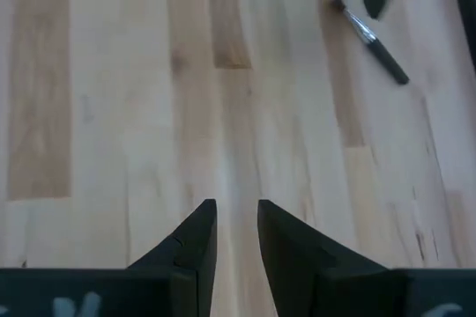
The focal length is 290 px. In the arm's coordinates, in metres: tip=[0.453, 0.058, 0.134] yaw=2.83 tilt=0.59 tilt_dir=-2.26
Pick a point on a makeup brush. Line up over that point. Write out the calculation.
Makeup brush: pixel (366, 34)
Going straight down, the gripper lands at: (181, 212)
Error right in the picture ≈ 0.217 m
Error up in the picture ≈ 0.209 m
Picture right, in the arm's axes = (cos(yaw), sin(yaw)) = (cos(2.83), sin(2.83)) = (-0.952, 0.307)
Picture up, in the arm's axes = (-sin(yaw), cos(yaw)) = (-0.307, -0.952)
Move = error right × picture right + error up × picture up = 0.217 × (-0.952, 0.307) + 0.209 × (-0.307, -0.952) = (-0.271, -0.132) m
Target = tip + move = (0.453, 0.058) + (-0.271, -0.132) = (0.182, -0.074) m
Distance to move = √((-0.271)² + (-0.132)²) = 0.301 m
Already lined up (within 0.02 m)? 0.301 ≥ 0.02, so no
